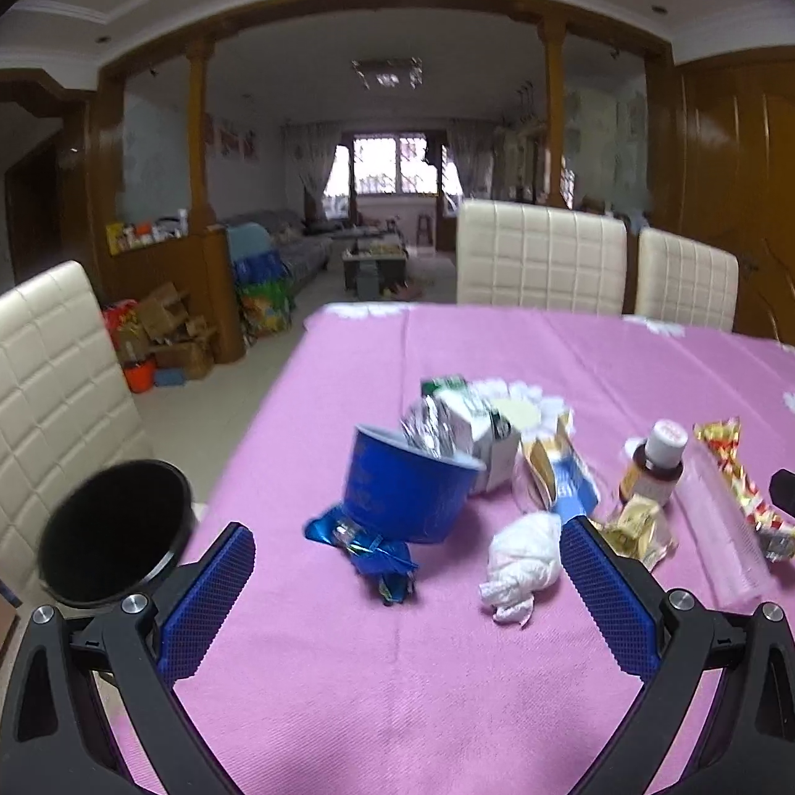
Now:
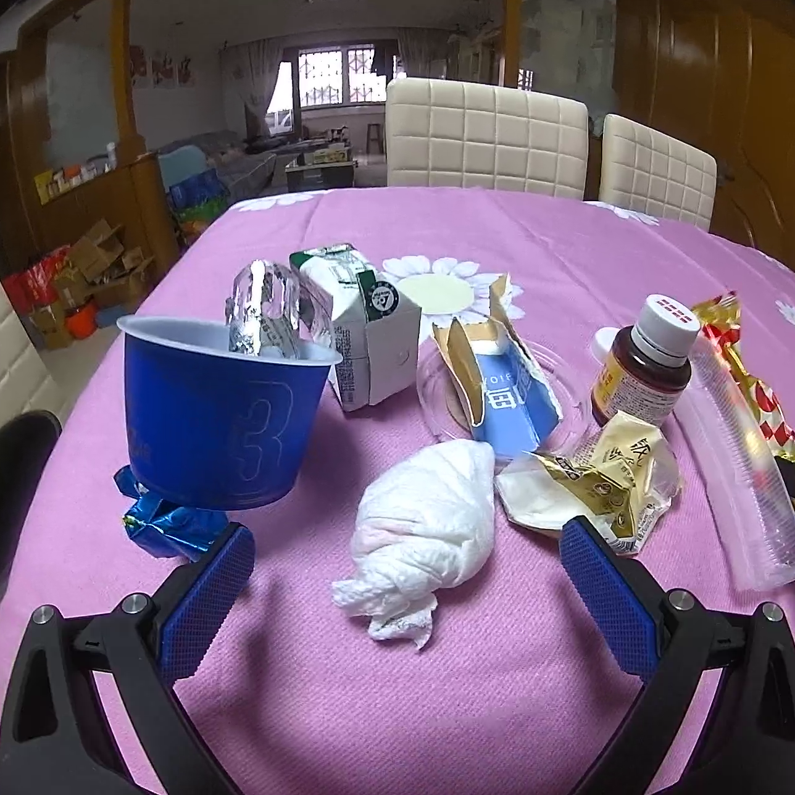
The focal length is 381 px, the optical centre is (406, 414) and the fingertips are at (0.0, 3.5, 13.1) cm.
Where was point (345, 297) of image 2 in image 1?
[480, 425]
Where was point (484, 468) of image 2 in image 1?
[556, 528]
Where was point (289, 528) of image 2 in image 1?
[438, 563]
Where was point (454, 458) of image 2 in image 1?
[540, 521]
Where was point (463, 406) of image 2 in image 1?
[541, 492]
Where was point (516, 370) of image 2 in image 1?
[573, 471]
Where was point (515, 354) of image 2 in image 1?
[573, 461]
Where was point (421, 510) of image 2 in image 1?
[528, 545]
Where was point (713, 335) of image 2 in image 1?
[716, 446]
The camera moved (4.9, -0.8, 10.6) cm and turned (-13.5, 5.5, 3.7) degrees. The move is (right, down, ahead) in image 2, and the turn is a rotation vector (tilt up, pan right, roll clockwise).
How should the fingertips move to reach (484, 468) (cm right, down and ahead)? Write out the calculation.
In image 1: (556, 528)
Lens distortion: too large to triangulate
Depth by eye ≈ 14.2 cm
Right of the camera = (x − centre x) × depth / focal length = (484 − 406) × 14.2 / 381 = 2.9 cm
Down from the camera = (y − centre y) × depth / focal length = (468 − 414) × 14.2 / 381 = 2.0 cm
From the fingertips = (right, down, depth) − fingertips = (2.9, 2.0, 14.2) − (0.0, 3.5, 13.1) = (2.9, -1.5, 1.1) cm
Would closing now pinch that exact spot? maybe
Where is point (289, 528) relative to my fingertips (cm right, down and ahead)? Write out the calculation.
In image 1: (438, 563)
Lens distortion: too large to triangulate
Depth by eye ≈ 14.0 cm
Right of the camera ≈ -4.6 cm
Down from the camera ≈ 4.5 cm
From the fingertips = (right, down, depth) − fingertips = (-4.6, 4.5, 14.0) − (0.0, 3.5, 13.1) = (-4.6, 1.0, 0.9) cm
Would closing now pinch that exact spot? maybe
